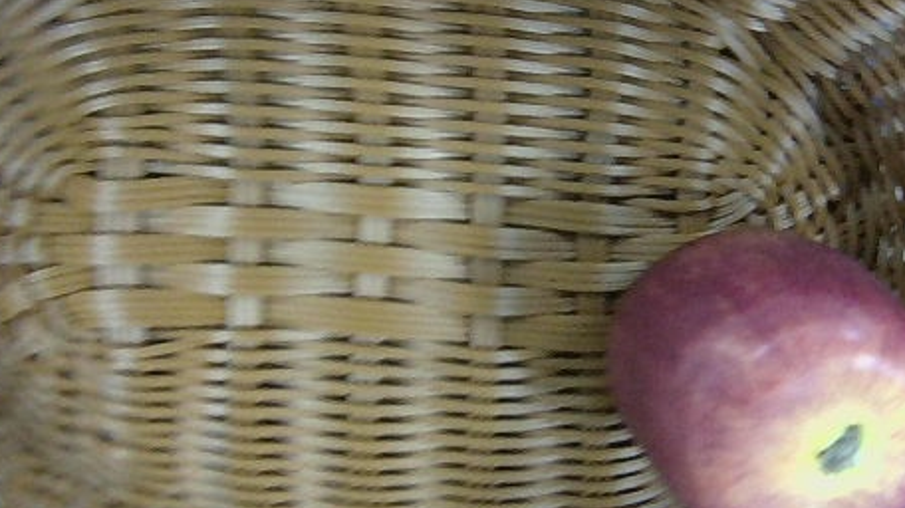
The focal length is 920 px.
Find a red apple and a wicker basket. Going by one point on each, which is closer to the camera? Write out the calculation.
Red apple: at (780, 387), depth ≈ 20.4 cm
Wicker basket: at (308, 70), depth ≈ 24.5 cm
Comparison: 20.4 < 24.5
Closer to the camera: red apple
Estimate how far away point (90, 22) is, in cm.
23.5
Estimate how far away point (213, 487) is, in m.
0.264
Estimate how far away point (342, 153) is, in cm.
24.8
